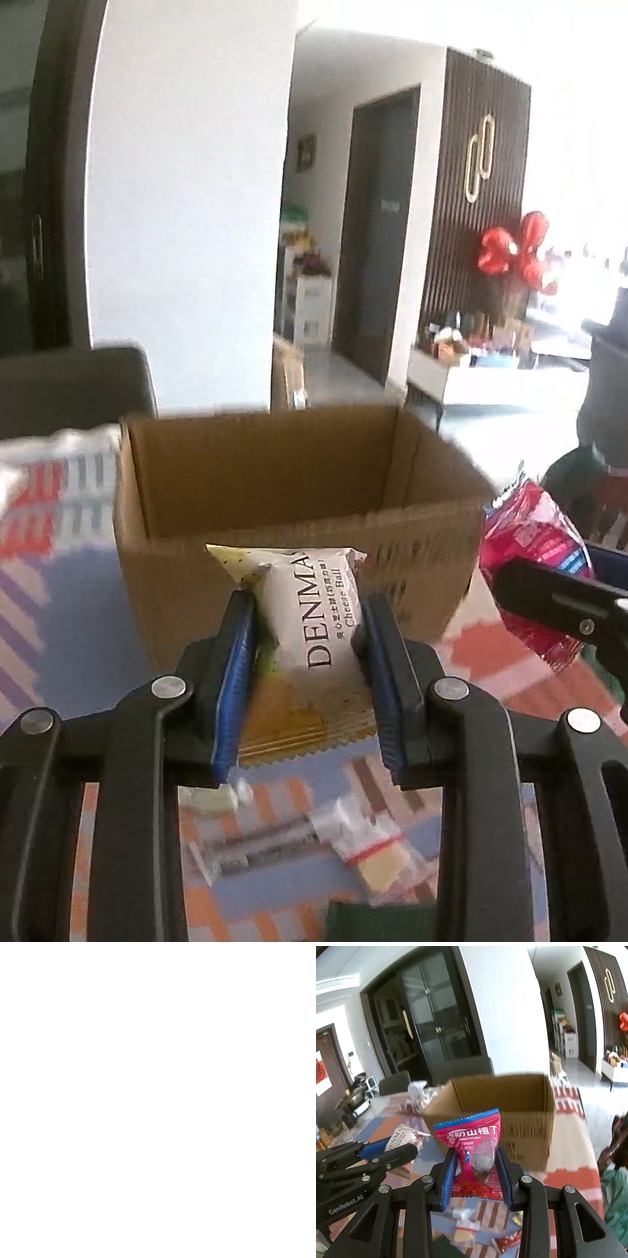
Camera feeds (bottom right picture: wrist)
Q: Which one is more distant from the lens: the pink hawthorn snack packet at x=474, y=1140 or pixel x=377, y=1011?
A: pixel x=377, y=1011
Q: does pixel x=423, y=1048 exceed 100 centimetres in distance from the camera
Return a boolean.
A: true
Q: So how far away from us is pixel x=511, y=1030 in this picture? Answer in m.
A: ~1.187 metres
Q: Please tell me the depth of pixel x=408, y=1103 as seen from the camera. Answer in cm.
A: ~57.9 centimetres
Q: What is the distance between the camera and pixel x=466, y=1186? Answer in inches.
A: ~3.9 inches
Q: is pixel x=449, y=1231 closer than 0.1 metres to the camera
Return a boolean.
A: false
